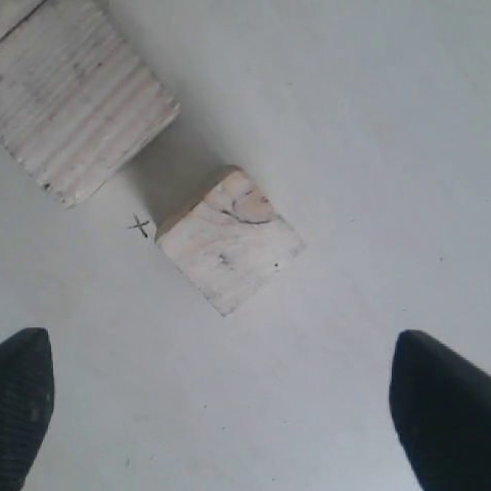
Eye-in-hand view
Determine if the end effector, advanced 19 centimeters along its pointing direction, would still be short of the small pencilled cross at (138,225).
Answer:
No
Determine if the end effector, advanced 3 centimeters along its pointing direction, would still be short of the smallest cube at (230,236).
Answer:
Yes
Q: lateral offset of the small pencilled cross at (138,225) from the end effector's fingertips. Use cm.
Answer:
3.3 centimeters left
